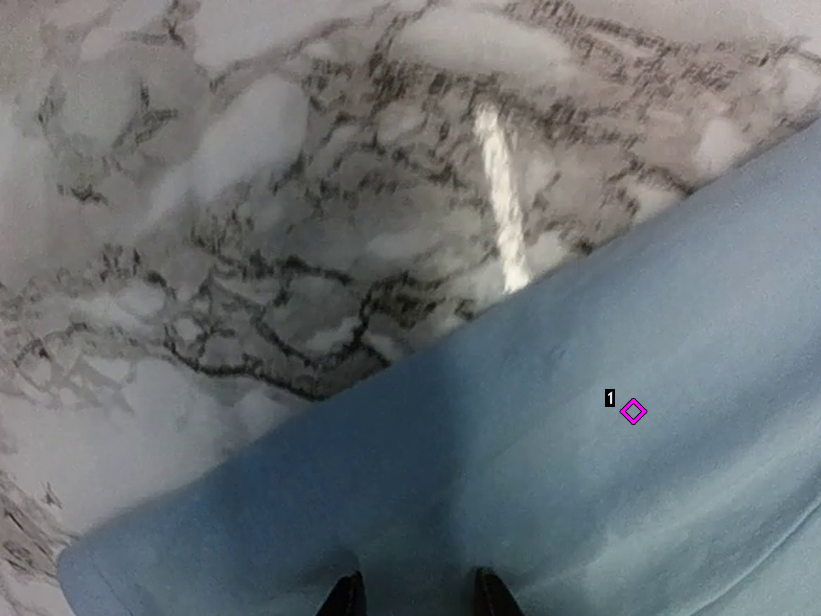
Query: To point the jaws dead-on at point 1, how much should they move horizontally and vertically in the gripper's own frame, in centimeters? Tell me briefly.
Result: Slide 4.2 centimeters right and 3.9 centimeters up.
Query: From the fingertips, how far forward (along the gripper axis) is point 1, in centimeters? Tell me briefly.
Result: Around 1.2 centimeters forward.
